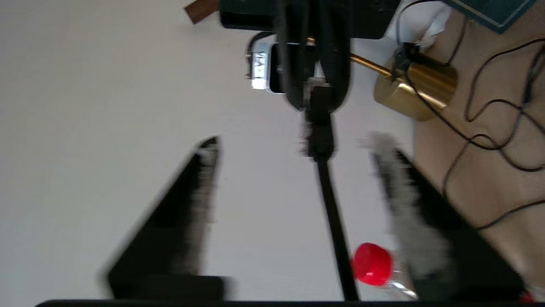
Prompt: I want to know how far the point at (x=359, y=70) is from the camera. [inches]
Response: 24.2in.

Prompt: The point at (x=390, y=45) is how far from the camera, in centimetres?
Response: 71.4cm.

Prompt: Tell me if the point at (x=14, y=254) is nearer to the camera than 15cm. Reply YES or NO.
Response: NO.

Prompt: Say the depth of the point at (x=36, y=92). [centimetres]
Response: 39.6cm.

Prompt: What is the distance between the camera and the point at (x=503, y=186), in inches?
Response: 14.0in.

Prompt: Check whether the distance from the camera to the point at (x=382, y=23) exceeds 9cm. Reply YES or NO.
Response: YES.

